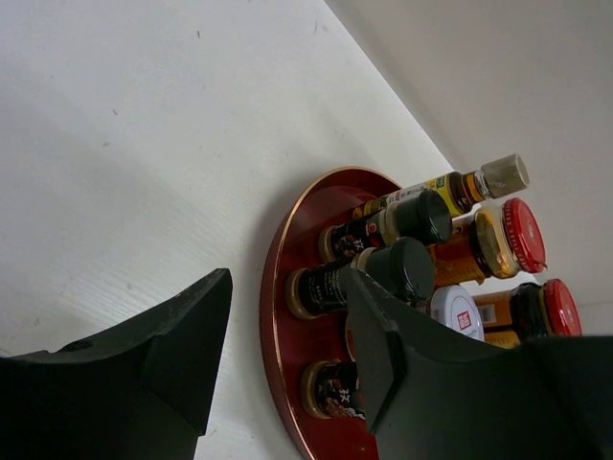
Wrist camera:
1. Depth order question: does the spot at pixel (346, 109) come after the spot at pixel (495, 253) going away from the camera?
yes
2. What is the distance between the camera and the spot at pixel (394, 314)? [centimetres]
9.4 centimeters
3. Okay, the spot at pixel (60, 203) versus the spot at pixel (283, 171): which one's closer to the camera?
the spot at pixel (60, 203)
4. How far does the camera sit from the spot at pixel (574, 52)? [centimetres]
44.8 centimeters
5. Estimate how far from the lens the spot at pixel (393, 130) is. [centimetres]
49.7 centimeters
